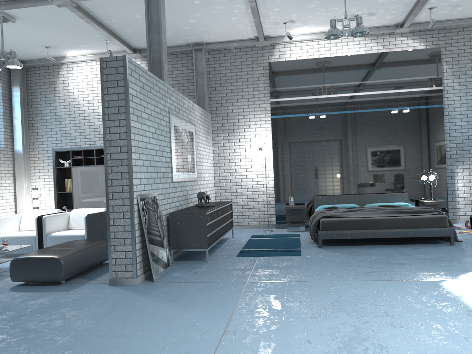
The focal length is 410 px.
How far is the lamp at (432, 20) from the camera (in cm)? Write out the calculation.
Edges: (430, 7), (430, 28)
Actual span ≈ 39.3 cm
Apparent span = 28 − 7 = 21 px
Distance from the camera = focal length × actual span / apparent span = 410 × 39.3 / 21 = 767.3 cm
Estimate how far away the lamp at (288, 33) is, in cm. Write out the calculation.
Edges: (284, 22), (290, 40)
Actual span ≈ 36.1 cm
Apparent span = √((290 − 284)² + (40 − 22)²) = 19 px
Distance from the camera = focal length × actual span / apparent span = 410 × 36.1 / 19 = 779.0 cm
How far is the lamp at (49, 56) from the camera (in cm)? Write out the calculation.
Edges: (45, 46), (52, 61)
Actual span ≈ 35.8 cm
Apparent span = √((52 − 45)² + (61 − 46)²) = 17 px
Distance from the camera = focal length × actual span / apparent span = 410 × 35.8 / 17 = 863.4 cm
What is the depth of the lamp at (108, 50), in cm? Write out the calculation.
Edges: (106, 40), (110, 57)
Actual span ≈ 35.4 cm
Apparent span = √((110 − 106)² + (57 − 40)²) = 17 px
Distance from the camera = focal length × actual span / apparent span = 410 × 35.4 / 17 = 853.8 cm
